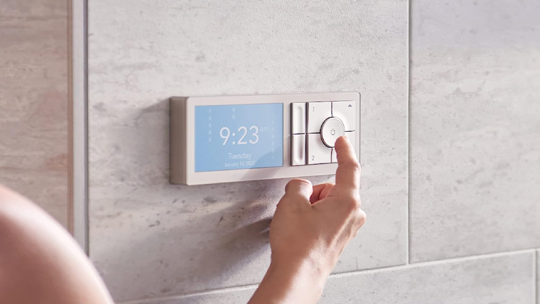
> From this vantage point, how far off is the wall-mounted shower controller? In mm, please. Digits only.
853
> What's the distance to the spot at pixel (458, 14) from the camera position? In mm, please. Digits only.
968
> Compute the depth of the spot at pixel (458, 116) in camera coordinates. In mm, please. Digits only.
978
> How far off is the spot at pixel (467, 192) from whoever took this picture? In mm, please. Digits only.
992
